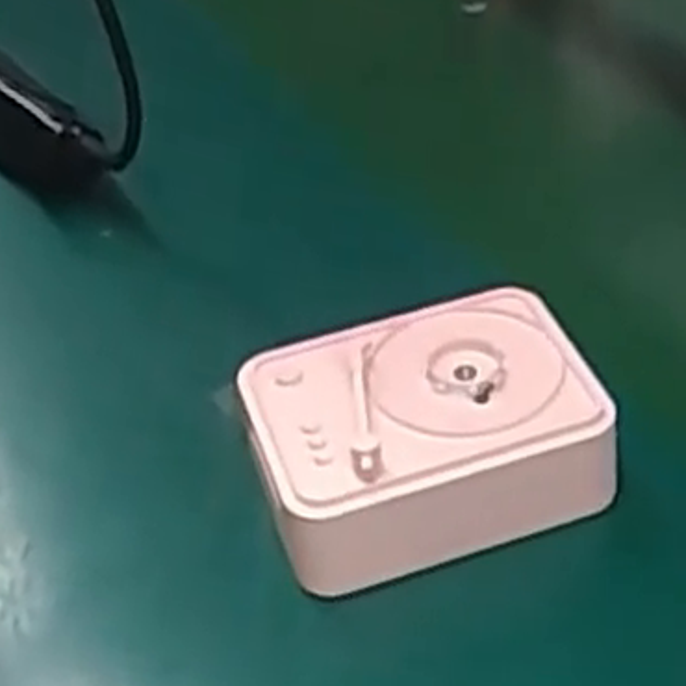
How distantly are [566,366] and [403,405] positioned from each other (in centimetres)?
6.3

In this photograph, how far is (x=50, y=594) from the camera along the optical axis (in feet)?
3.417

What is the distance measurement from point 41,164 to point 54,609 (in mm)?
432

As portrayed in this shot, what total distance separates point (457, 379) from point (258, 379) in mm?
75

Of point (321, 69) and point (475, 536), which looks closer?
point (475, 536)

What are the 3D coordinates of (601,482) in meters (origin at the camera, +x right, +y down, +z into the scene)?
(0.096, 0.052, 0.507)

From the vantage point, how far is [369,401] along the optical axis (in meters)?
0.507

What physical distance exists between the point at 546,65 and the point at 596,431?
17.58 inches

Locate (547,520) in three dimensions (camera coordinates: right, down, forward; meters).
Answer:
(0.075, 0.065, 0.501)

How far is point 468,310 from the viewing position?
0.538m

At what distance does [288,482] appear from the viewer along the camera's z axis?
48.1 centimetres

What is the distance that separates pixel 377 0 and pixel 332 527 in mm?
649

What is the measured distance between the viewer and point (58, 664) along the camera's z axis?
3.350 feet

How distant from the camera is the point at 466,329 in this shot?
53.2cm

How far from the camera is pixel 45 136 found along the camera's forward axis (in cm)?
70.6

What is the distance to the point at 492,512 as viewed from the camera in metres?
0.487

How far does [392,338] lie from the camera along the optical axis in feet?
1.753

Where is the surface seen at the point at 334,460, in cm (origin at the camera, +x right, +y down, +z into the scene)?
(-0.2, 4.1, 48.5)

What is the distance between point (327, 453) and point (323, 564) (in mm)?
38
